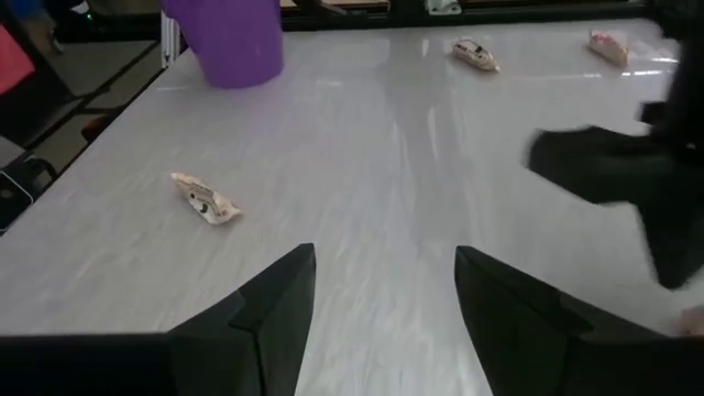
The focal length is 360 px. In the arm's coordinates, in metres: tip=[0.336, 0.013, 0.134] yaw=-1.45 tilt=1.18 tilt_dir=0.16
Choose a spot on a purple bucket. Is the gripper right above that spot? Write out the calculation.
Purple bucket: at (231, 28)
Where the gripper would land: below the image
Offset right in the image ≈ -0.152 m
Offset up in the image ≈ 0.364 m
Image right, in the arm's axes = (cos(yaw), sin(yaw)) = (cos(-1.45), sin(-1.45)) = (0.121, -0.993)
Image up, in the arm's axes = (-sin(yaw), cos(yaw)) = (0.993, 0.121)
Move = offset right * image right + offset up * image up = -0.152 * (0.121, -0.993) + 0.364 * (0.993, 0.121) = (0.343, 0.195) m
New position = tip + move = (0.336, 0.013) + (0.343, 0.195) = (0.679, 0.208) m
Length of the move = sqrt(0.343^2 + 0.195^2) = 0.395 m
Lined up (within 0.02 m)? 0.395 >= 0.02, so no
